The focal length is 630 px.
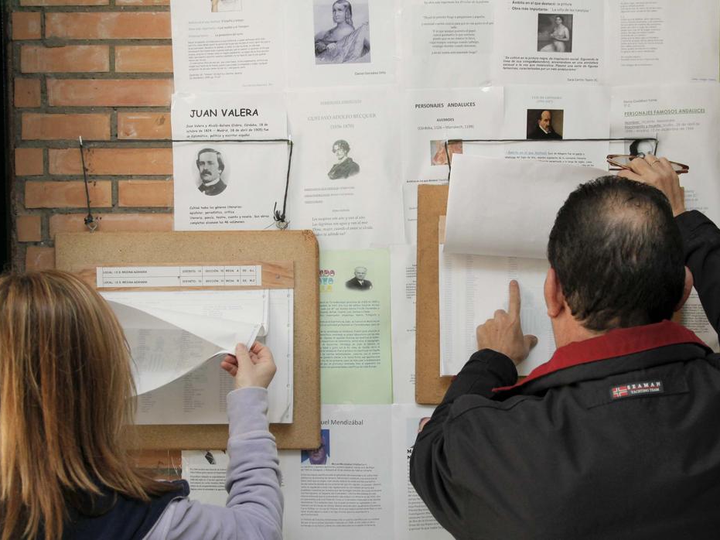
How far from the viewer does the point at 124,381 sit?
102 cm

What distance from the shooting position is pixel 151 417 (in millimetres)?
1508

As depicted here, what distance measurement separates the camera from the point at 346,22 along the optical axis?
152 centimetres

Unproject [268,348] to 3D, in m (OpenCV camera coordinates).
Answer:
(-0.21, 0.18, 1.46)

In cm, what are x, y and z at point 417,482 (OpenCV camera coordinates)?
(10, 35, 105)

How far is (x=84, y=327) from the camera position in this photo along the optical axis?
0.96 m

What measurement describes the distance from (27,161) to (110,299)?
426 millimetres

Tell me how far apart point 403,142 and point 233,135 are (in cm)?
41

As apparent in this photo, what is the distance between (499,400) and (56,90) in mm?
1281

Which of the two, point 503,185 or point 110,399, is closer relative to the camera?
point 110,399

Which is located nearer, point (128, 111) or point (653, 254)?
point (653, 254)

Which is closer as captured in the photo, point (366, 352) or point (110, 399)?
point (110, 399)

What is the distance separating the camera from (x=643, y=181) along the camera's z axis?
1.33 m

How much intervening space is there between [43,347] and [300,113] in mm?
848

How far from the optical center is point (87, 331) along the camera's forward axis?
956 mm

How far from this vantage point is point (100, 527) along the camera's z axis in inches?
34.9

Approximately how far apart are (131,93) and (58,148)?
23 centimetres

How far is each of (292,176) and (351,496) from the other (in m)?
0.79

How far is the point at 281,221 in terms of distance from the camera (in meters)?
1.54

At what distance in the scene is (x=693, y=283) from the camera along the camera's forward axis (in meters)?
1.17

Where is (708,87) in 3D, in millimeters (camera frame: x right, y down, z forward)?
(832, -434, 1484)
